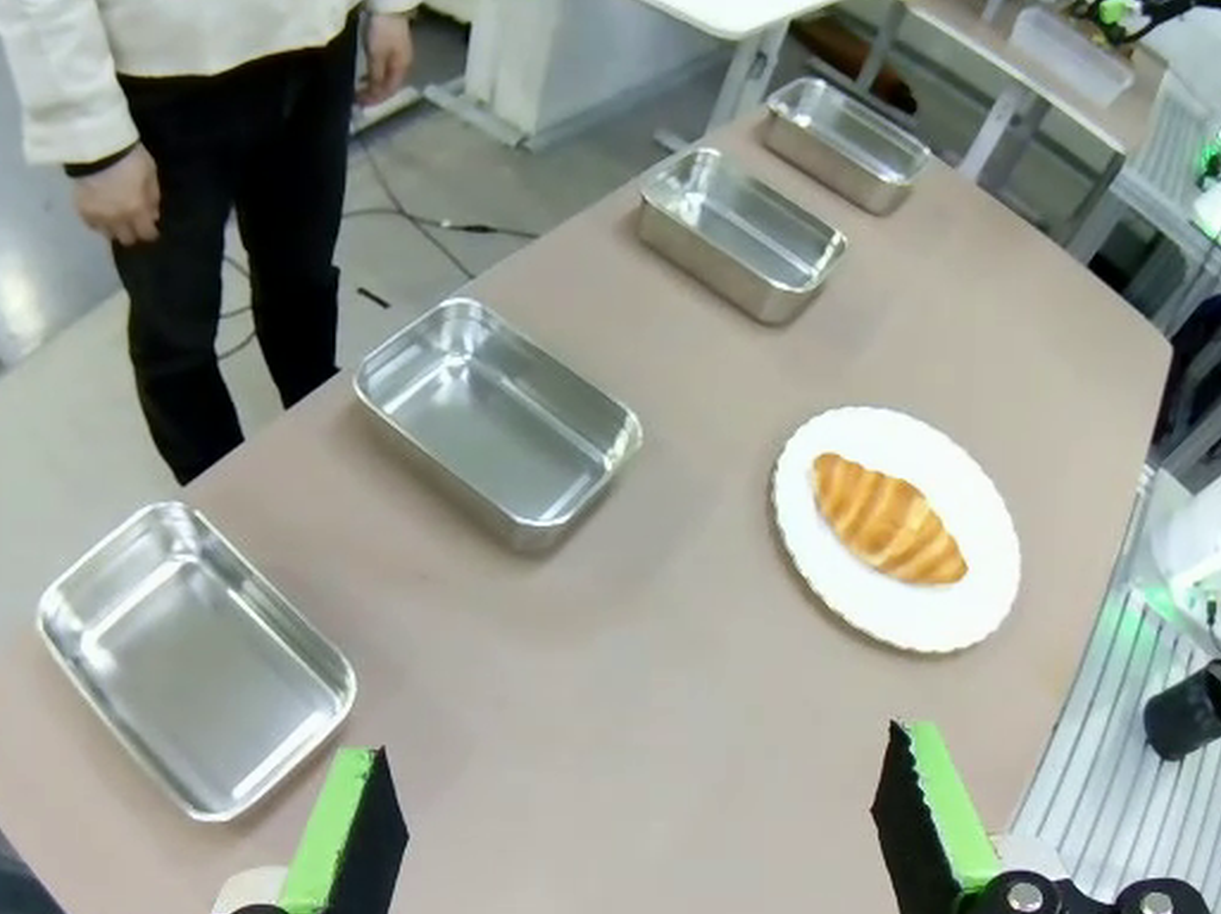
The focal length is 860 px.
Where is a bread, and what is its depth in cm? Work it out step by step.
Location: (886, 522)
Edges: (819, 456), (947, 584)
Apparent size = √((947 − 819)² + (584 − 456)²) = 181 px
Real size ≈ 14.1 cm
Distance from the camera = focal length × real size ÷ apparent size = 860 × 14.1 ÷ 181 = 67.0 cm
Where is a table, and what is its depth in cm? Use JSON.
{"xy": [600, 734], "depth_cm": 53.6}
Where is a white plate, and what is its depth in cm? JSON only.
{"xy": [967, 624], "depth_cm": 61.3}
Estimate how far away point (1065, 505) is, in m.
0.723
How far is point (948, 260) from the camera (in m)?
0.871
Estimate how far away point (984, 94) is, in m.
2.813
